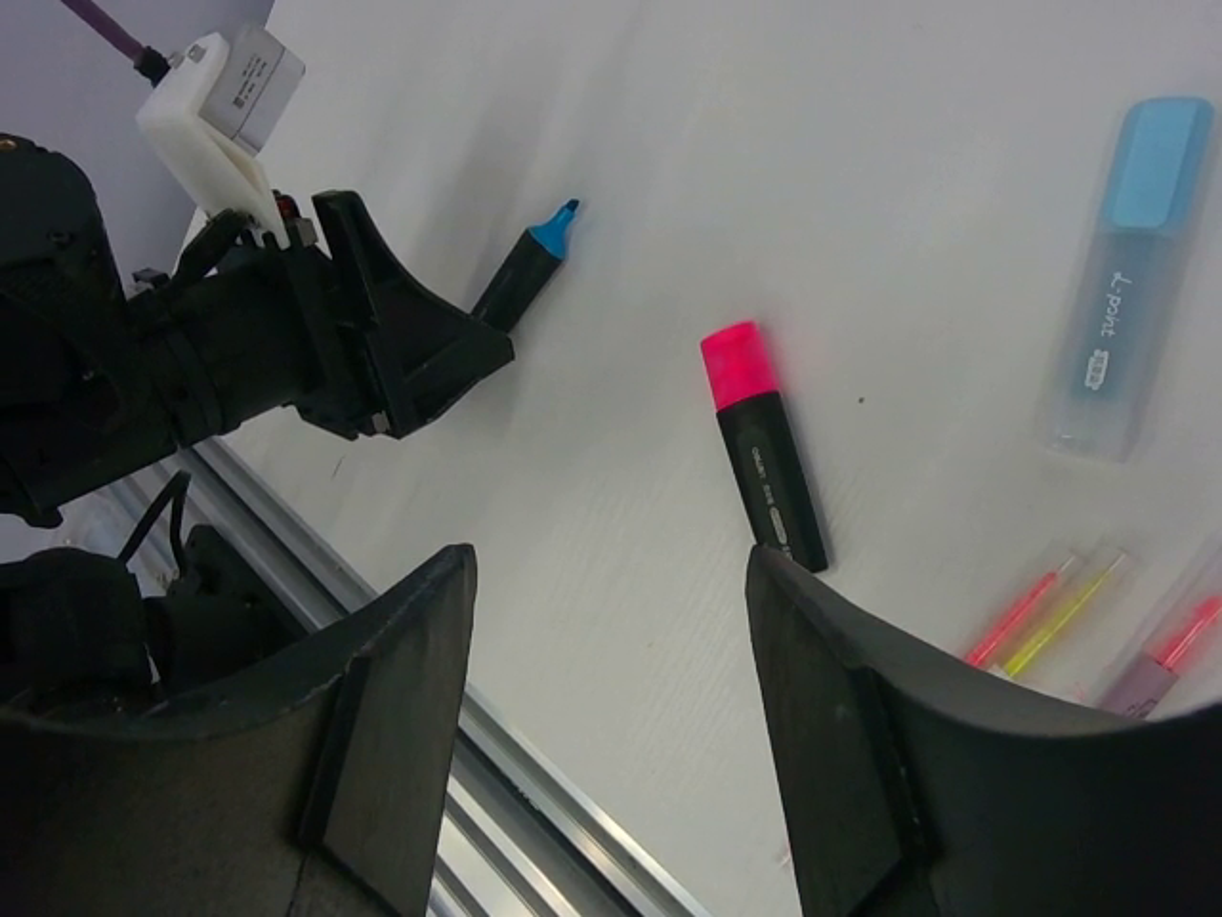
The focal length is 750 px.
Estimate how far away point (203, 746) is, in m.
0.052
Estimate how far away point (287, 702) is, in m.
0.073
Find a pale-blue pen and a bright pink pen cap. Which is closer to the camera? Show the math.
Pale-blue pen: at (1127, 277), depth ≈ 23.5 cm
Bright pink pen cap: at (736, 365), depth ≈ 30.2 cm
Comparison: 23.5 < 30.2
Closer to the camera: pale-blue pen
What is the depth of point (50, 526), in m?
0.256
